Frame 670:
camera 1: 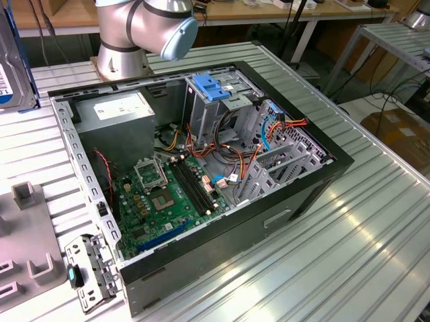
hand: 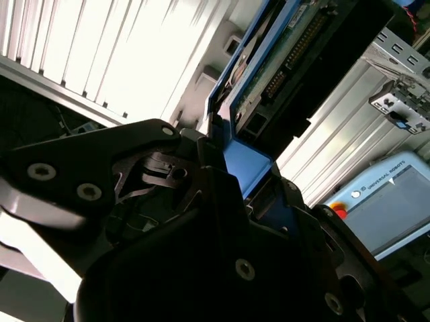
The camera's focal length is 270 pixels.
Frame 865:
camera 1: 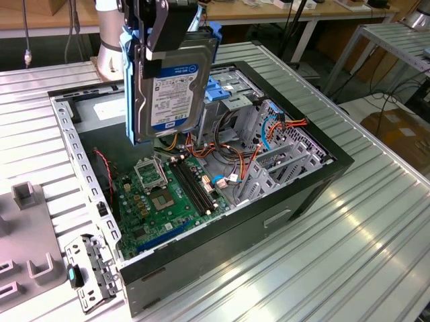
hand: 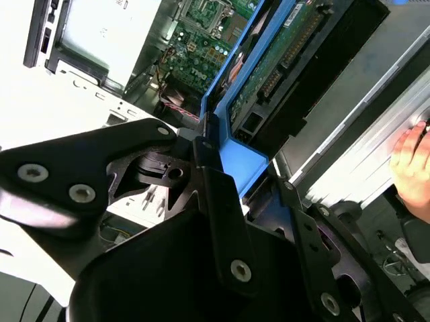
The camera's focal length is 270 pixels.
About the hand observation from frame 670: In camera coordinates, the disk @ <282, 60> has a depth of 0.12 meters.
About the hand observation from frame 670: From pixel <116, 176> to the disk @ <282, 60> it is 0.09 meters.
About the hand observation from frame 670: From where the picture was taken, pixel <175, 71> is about 0.45 meters away.
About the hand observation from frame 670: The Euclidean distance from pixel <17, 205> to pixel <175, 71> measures 0.42 meters.
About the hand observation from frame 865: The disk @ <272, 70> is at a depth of 0.12 meters.
